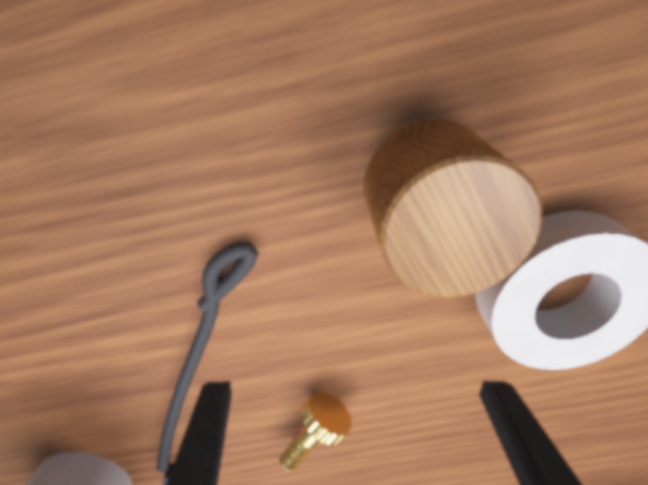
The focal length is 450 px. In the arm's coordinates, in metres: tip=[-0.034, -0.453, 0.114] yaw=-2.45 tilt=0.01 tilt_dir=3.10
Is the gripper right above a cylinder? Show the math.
Cylinder: pixel (449, 209)
Spot straight below the gripper: (335, 254)
Error right in the picture ≈ 0.027 m
Error up in the picture ≈ 0.039 m
Picture right, in the arm's axes = (cos(yaw), sin(yaw)) = (cos(-2.45), sin(-2.45)) = (-0.770, -0.638)
Picture up, in the arm's axes = (-sin(yaw), cos(yaw)) = (0.638, -0.770)
Move = error right × picture right + error up × picture up = 0.027 × (-0.770, -0.638) + 0.039 × (0.638, -0.770) = (0.004, -0.047) m
Goal = tip + move = (-0.034, -0.453) + (0.004, -0.047) = (-0.030, -0.500) m
Length of the move = √(0.004² + (-0.047)²) = 0.047 m
Lined up (within 0.02 m)? 0.047 ≥ 0.02, so no
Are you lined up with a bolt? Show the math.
Bolt: pixel (320, 423)
Spot straight below the gripper: (335, 254)
Error right in the picture ≈ -0.005 m
Error up in the picture ≈ -0.075 m
Picture right, in the arm's axes = (cos(yaw), sin(yaw)) = (cos(-2.45), sin(-2.45)) = (-0.770, -0.638)
Picture up, in the arm's axes = (-sin(yaw), cos(yaw)) = (0.638, -0.770)
Move = error right × picture right + error up × picture up = -0.005 × (-0.770, -0.638) + (-0.075) × (0.638, -0.770) = (-0.044, 0.061) m
Goal = tip + move = (-0.034, -0.453) + (-0.044, 0.061) = (-0.078, -0.392) m
Length of the move = √((-0.044)² + 0.061²) = 0.075 m
Lined up (within 0.02 m)? 0.075 ≥ 0.02, so no
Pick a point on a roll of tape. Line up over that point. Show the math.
Roll of tape: pixel (588, 314)
Spot straight below the gripper: (335, 254)
Error right in the picture ≈ 0.104 m
Error up in the picture ≈ -0.022 m
Picture right, in the arm's axes = (cos(yaw), sin(yaw)) = (cos(-2.45), sin(-2.45)) = (-0.770, -0.638)
Picture up, in the arm's axes = (-sin(yaw), cos(yaw)) = (0.638, -0.770)
Move = error right × picture right + error up × picture up = 0.104 × (-0.770, -0.638) + (-0.022) × (0.638, -0.770) = (-0.094, -0.049) m
Goal = tip + move = (-0.034, -0.453) + (-0.094, -0.049) = (-0.128, -0.502) m
Length of the move = √((-0.094)² + (-0.049)²) = 0.106 m
Lined up to begin with (within 0.02 m)? 0.106 ≥ 0.02, so no
